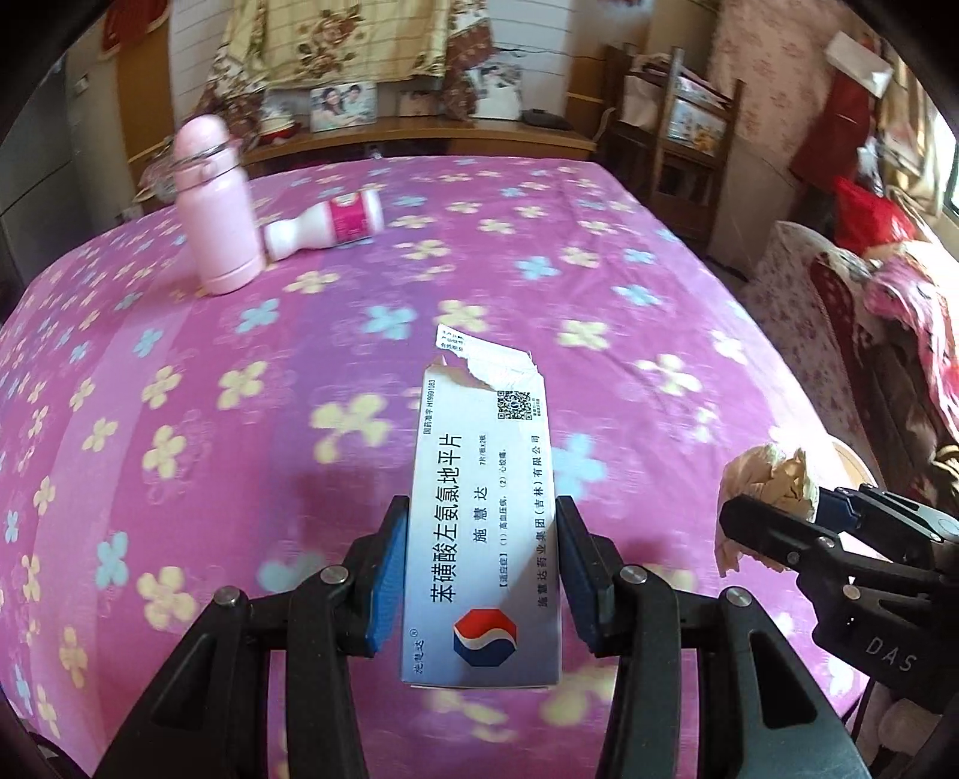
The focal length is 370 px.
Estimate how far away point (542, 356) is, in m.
0.24
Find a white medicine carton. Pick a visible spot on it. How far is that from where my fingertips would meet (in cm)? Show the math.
Where the fingertips would meet: at (477, 507), depth: about 13.1 cm
White medicine carton: at (480, 591), depth: about 9.6 cm
Ahead = object depth - fingertip depth = 9.6 - 13.1 = -3.5 cm
Right of the fingertips: about 0.1 cm
Down from the fingertips: about 1.6 cm
Total distance = sqrt(ahead^2 + right^2 + down^2) = sqrt((-3.5)^2 + 0.1^2 + 1.6^2) = 3.8 cm
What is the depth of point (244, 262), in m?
0.26
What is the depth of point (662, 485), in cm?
18.5
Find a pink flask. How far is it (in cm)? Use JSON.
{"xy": [214, 207], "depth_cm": 20.6}
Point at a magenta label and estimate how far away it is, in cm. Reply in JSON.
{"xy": [347, 209], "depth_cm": 28.5}
